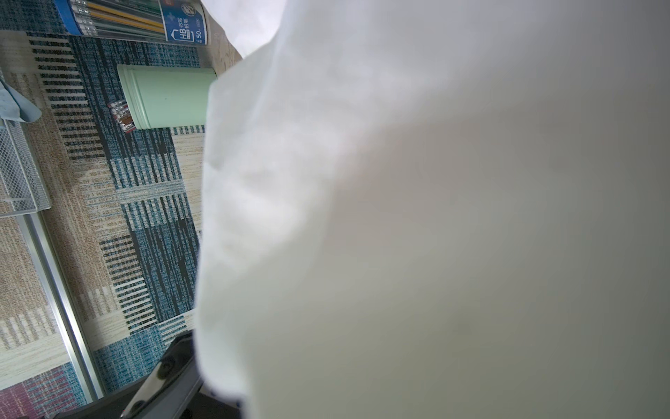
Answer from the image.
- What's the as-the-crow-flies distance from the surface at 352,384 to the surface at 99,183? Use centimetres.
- 76.0 cm
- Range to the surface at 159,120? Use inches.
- 17.9 in
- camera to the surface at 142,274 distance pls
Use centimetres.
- 62.7 cm
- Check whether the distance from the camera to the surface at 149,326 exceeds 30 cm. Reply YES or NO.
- YES
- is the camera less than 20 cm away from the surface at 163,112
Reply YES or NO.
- NO
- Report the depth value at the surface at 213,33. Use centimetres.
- 43.4 cm
